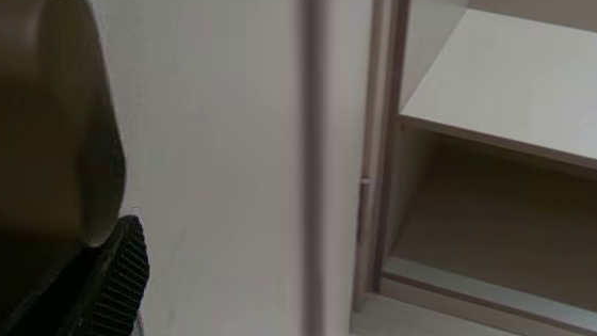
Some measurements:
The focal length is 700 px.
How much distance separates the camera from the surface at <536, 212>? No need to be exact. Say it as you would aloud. One hundred forty-five centimetres.
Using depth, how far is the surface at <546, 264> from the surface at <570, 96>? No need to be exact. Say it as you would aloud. Thirty-four centimetres.
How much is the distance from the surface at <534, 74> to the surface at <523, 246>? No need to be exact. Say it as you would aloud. Thirty-five centimetres.
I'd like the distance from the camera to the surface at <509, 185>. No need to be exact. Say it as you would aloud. One hundred fifty-three centimetres.
